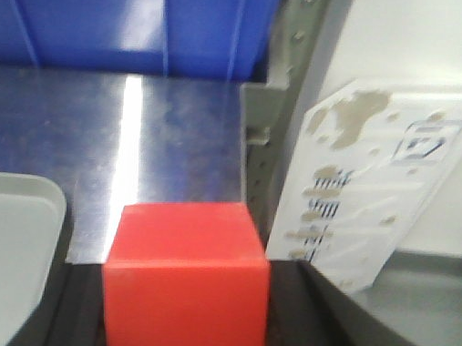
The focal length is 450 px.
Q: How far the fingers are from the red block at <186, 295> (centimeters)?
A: approximately 2.9 cm
